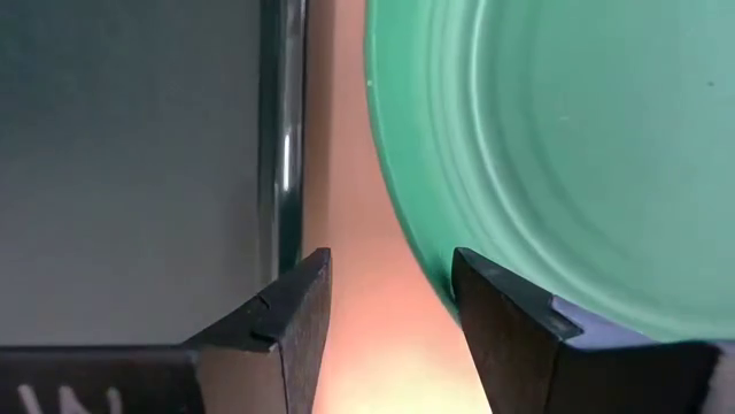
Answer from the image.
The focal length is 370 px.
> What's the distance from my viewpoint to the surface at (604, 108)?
12.4 centimeters
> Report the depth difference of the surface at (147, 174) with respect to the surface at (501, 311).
6.2 centimeters
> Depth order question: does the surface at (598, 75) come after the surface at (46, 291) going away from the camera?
no
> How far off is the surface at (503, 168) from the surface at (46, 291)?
18.2 centimeters
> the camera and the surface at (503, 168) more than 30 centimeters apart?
no
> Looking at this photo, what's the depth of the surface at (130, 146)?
13.8 centimeters
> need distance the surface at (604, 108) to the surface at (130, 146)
16.9 centimeters
